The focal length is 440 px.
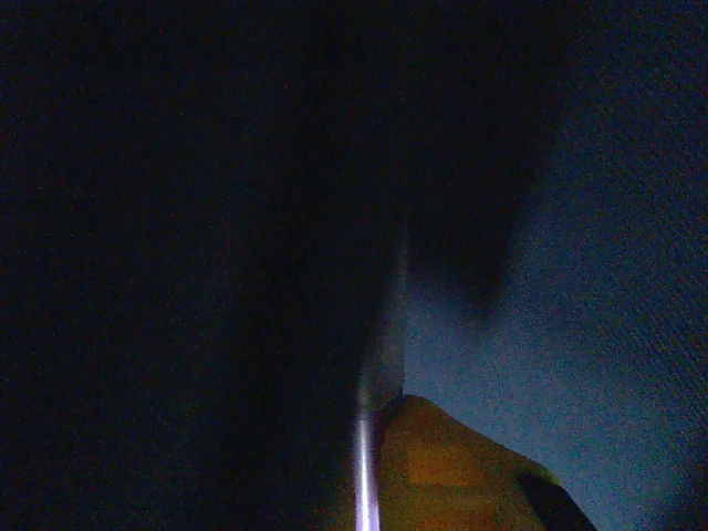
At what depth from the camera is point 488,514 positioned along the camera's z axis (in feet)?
0.19

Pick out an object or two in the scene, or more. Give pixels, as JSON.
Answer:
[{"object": "thin lilac stick", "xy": [363, 476]}]
